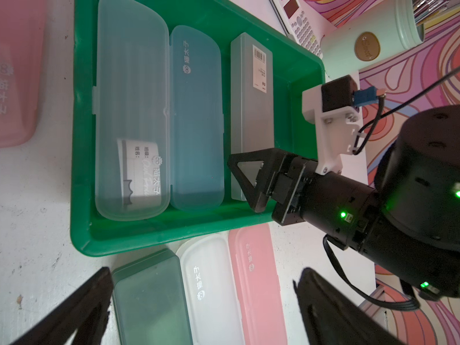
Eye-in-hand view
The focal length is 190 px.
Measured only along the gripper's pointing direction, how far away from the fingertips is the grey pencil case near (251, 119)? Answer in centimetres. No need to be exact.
Still 21 centimetres.
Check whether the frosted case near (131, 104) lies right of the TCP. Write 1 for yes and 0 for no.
0
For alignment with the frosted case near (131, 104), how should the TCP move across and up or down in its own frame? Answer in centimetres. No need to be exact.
Go 7 centimetres to the left and 6 centimetres up.
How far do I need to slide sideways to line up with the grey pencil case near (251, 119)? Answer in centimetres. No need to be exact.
Roughly 7 centimetres to the right.
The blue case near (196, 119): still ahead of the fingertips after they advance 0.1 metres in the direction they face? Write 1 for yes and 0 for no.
1
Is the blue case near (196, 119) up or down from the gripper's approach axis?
For pointing at the blue case near (196, 119), the required vertical shift in the end effector's frame is up.
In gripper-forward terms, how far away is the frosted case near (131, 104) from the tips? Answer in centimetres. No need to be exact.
Roughly 14 centimetres ahead of the tips.
